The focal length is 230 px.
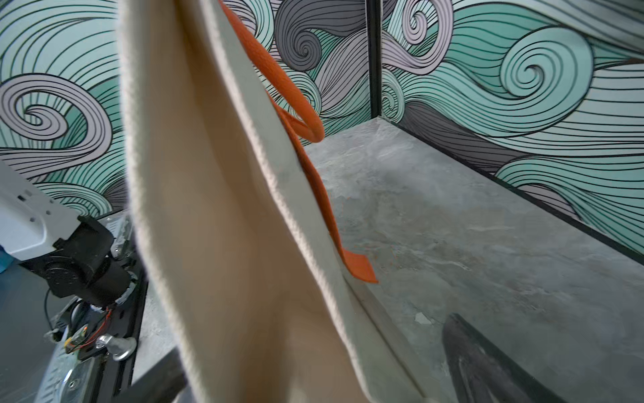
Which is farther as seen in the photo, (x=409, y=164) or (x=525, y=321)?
(x=409, y=164)

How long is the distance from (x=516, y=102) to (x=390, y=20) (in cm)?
41.7

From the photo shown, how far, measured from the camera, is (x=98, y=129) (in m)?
0.538

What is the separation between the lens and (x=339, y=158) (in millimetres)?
657

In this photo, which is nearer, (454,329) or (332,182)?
(454,329)

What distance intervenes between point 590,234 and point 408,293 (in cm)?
33.1

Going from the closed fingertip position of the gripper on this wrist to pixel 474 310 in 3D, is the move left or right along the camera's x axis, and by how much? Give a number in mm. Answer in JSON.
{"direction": "right", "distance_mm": 211}

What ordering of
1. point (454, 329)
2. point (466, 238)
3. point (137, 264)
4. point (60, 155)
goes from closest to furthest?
point (454, 329) → point (466, 238) → point (137, 264) → point (60, 155)

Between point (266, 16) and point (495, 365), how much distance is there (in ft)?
2.374

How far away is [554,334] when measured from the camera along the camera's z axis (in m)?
0.288

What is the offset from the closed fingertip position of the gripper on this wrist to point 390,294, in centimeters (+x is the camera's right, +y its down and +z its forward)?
(10.0, 8.7, 25.7)

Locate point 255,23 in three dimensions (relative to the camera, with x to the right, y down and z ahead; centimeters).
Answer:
(-17.9, -41.5, 56.9)

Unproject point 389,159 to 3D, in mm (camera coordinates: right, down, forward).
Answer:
(172, -102, 616)

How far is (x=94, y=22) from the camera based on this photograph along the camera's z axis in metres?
0.453

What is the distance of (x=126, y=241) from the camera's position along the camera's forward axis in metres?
0.487

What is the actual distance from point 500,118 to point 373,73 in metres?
0.443

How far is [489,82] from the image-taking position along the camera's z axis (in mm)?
465

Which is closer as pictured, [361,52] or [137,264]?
[137,264]

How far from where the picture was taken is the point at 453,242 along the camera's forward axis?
40.3cm

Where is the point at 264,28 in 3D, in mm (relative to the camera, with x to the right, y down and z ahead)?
(-159, -414, 583)

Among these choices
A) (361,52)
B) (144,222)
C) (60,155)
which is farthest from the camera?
(361,52)

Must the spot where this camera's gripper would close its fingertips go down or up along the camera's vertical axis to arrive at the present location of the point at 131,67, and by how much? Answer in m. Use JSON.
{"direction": "up", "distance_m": 0.079}

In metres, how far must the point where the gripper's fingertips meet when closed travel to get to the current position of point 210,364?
0.047

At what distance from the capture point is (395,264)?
39.0cm

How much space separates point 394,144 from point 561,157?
351 millimetres

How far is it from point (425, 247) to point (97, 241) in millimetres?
550

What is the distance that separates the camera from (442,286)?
1.151ft
